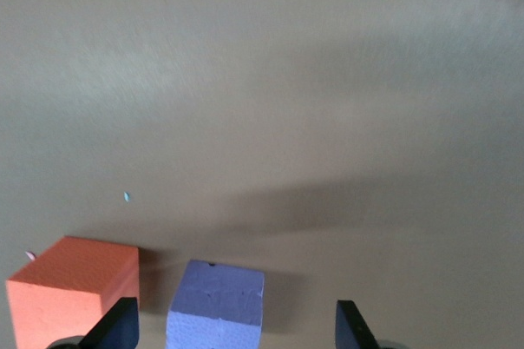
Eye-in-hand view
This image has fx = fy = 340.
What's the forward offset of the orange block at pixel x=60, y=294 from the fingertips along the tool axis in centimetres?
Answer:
4.3
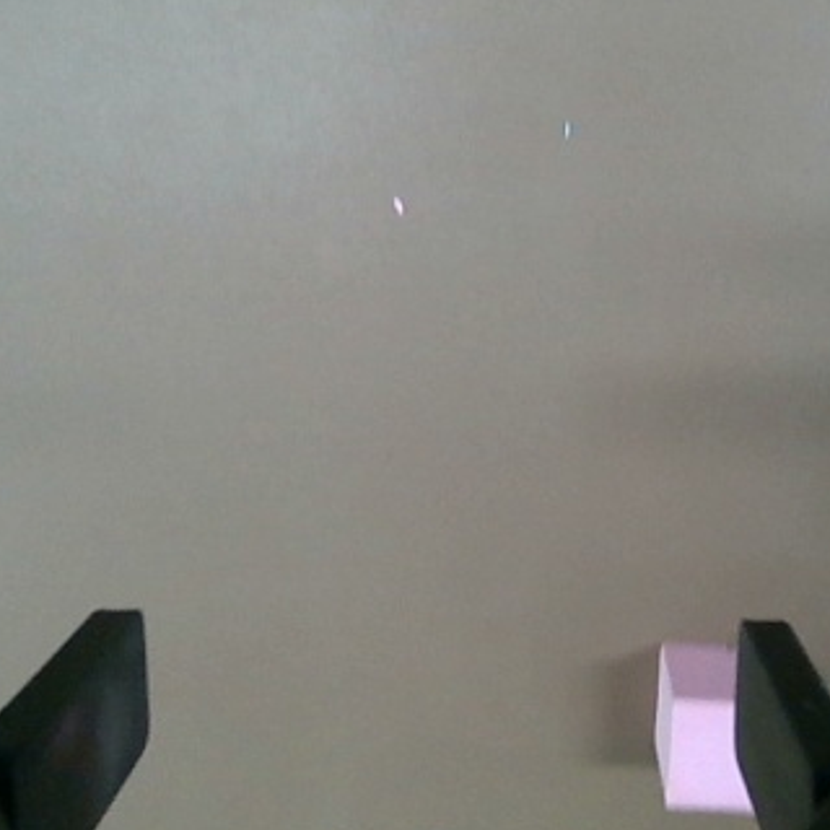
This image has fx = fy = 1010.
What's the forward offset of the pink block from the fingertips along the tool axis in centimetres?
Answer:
38.4
